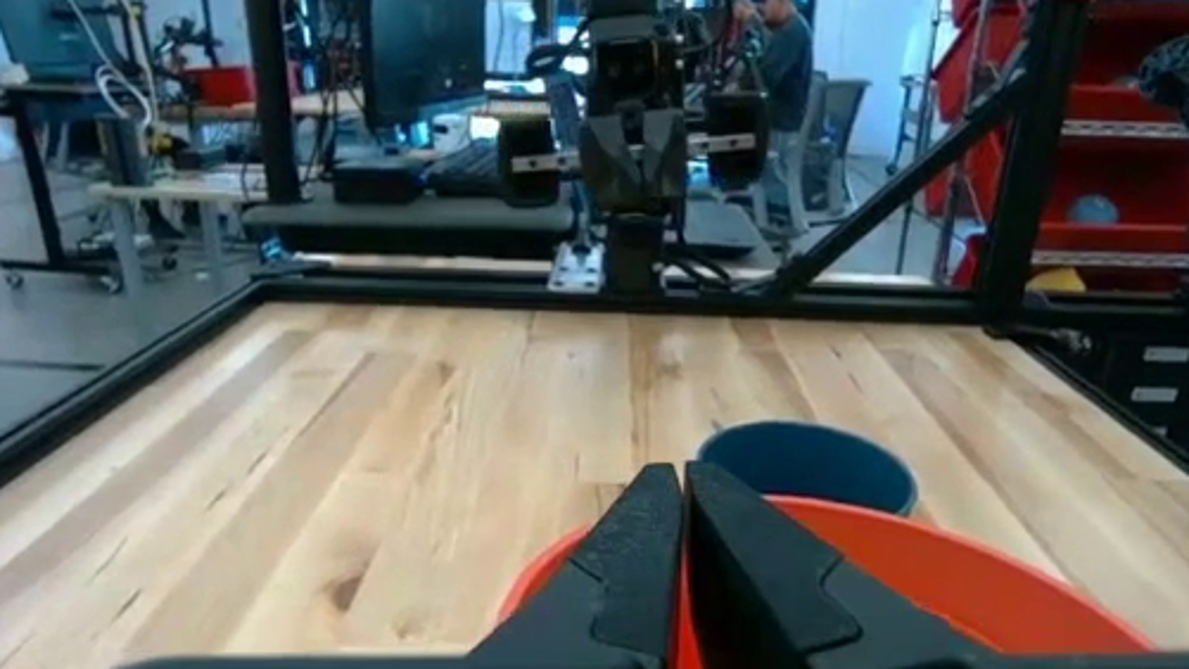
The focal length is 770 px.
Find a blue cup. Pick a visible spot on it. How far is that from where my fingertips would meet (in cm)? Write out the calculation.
Where the fingertips would meet: at (685, 500), depth ≈ 11.0 cm
Blue cup: at (800, 461), depth ≈ 31.7 cm
Forward = object depth - fingertip depth = 31.7 - 11.0 = 20.7 cm
Right of the fingertips ≈ 6.7 cm
Down from the fingertips ≈ 2.0 cm
Total distance = sqrt(forward^2 + right^2 + down^2) = sqrt(20.7^2 + 6.7^2 + 2.0^2) = 21.8 cm
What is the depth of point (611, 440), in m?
0.517
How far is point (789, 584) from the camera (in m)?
0.068
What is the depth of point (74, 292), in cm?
367.4
